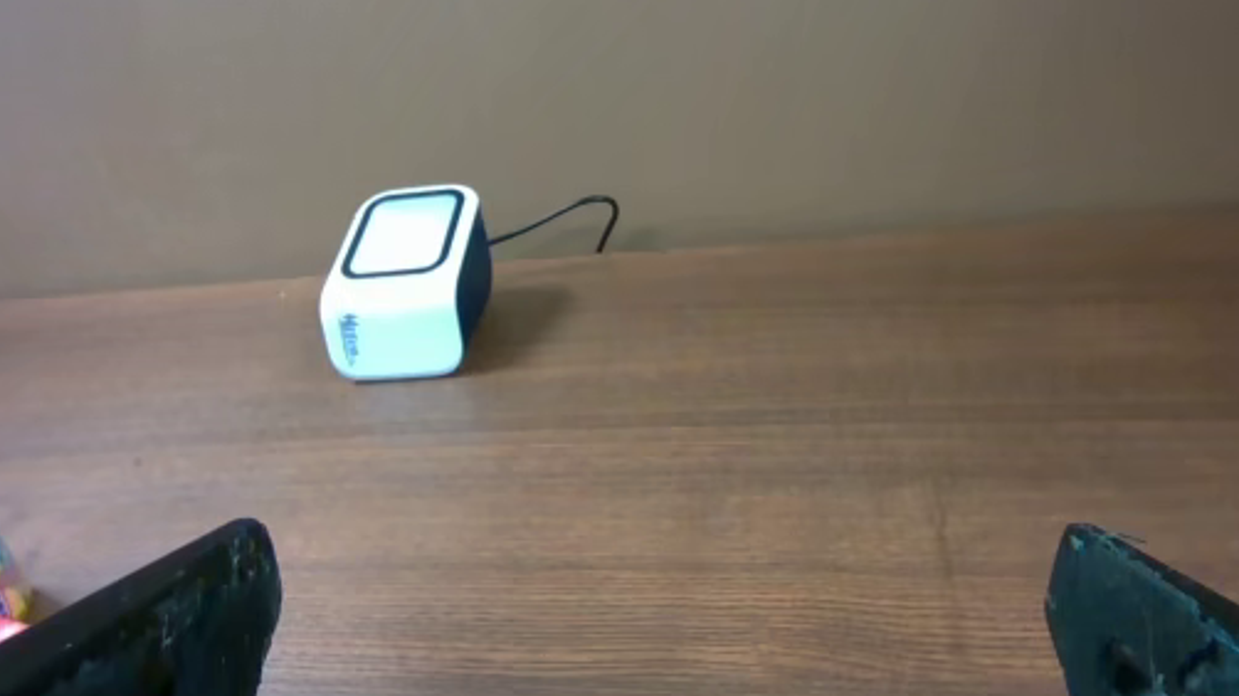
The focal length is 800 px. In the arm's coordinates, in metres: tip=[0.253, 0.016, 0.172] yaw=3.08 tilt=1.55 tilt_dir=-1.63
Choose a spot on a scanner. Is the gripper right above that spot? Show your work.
Scanner: pixel (398, 287)
Spot straight below the gripper: below the image
Offset right in the image: about -0.181 m
Offset up in the image: about 0.367 m
Image right, in the arm's axes = (cos(yaw), sin(yaw)) = (cos(3.08), sin(3.08)) = (-0.998, 0.062)
Image up, in the arm's axes = (-sin(yaw), cos(yaw)) = (-0.062, -0.998)
Move = offset right * image right + offset up * image up = -0.181 * (-0.998, 0.062) + 0.367 * (-0.062, -0.998) = (0.158, -0.377) m
New position = tip + move = (0.253, 0.016) + (0.158, -0.377) = (0.411, -0.361) m
Distance to move = sqrt(0.158^2 + (-0.377)^2) = 0.409 m
Lined up (within 0.02 m)? 0.409 >= 0.02, so no
